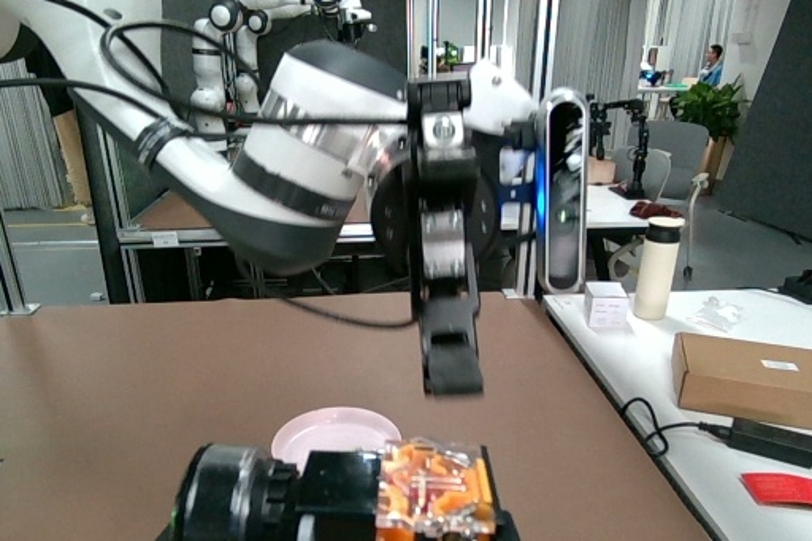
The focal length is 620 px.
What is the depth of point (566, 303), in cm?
140.7
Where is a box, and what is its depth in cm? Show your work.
Position in the image: (605, 303)
Edge pixels: (584, 305), (627, 305)
Size in the image = 627 − 584 = 43 px
Physical size ≈ 8.9 cm
Distance = focal length × physical size / size in the image = 620 × 8.9 / 43 = 128.3 cm
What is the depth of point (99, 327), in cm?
129.1
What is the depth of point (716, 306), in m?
1.37
